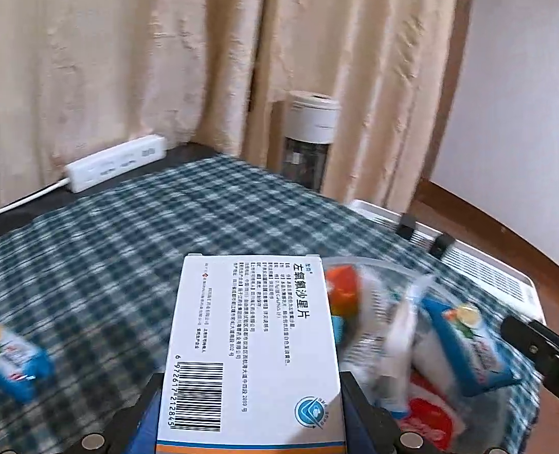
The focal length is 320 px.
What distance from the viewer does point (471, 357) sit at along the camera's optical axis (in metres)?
0.195

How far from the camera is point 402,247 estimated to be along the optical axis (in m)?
0.394

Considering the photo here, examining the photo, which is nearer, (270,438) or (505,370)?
(270,438)

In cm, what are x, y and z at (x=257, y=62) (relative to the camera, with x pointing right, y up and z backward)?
(-3.9, 35.5, -61.2)

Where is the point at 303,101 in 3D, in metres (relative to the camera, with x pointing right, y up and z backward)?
(0.052, 0.264, -0.627)

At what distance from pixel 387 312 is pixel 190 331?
157 mm

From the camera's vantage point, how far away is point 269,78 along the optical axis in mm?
602

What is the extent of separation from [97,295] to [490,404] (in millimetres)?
362

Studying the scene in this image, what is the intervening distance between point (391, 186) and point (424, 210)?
1.274m

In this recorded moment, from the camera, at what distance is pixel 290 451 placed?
81 millimetres

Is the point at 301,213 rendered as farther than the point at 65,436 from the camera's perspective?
Yes

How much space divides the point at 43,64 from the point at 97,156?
0.621 feet

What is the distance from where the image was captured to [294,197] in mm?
467

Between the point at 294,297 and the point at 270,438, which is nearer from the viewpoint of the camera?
the point at 270,438

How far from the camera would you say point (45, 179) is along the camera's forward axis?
1.363 feet

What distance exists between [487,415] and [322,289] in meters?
0.190

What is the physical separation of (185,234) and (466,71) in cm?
252.7

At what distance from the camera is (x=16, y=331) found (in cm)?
20.8

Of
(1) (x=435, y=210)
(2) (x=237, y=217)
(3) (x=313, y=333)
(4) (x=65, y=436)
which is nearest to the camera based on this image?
(3) (x=313, y=333)

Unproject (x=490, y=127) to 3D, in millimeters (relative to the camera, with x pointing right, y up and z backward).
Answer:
(1602, 856, -1965)

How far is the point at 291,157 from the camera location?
2.350 feet

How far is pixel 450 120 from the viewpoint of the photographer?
215.7 cm

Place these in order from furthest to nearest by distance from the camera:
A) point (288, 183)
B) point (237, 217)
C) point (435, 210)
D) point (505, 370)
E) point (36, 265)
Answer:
1. point (435, 210)
2. point (288, 183)
3. point (237, 217)
4. point (36, 265)
5. point (505, 370)
